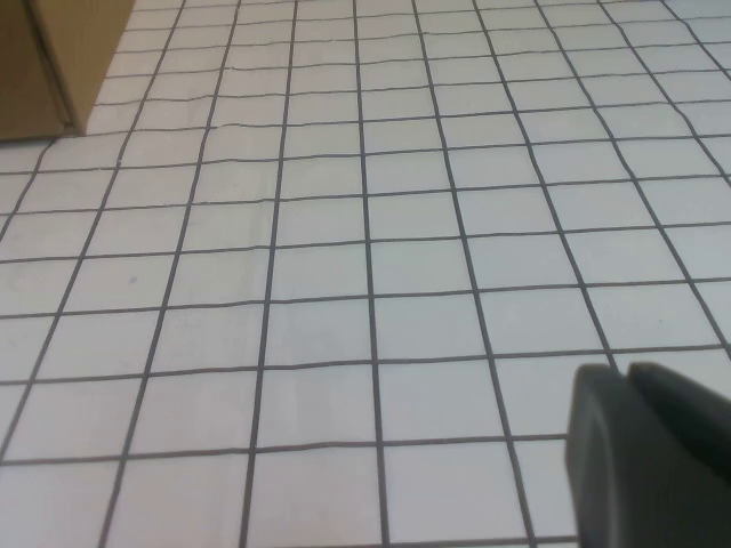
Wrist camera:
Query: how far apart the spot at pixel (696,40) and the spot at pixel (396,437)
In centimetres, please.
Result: 37.7 cm
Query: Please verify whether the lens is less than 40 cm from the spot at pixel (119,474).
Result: yes
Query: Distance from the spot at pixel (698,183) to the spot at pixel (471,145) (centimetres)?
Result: 11.9 cm
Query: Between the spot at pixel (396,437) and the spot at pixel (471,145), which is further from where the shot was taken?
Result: the spot at pixel (471,145)
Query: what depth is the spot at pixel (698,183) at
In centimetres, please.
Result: 35.7 cm
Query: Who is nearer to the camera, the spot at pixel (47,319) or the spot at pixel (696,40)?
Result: the spot at pixel (47,319)
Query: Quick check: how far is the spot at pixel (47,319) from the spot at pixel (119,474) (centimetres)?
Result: 9.5 cm
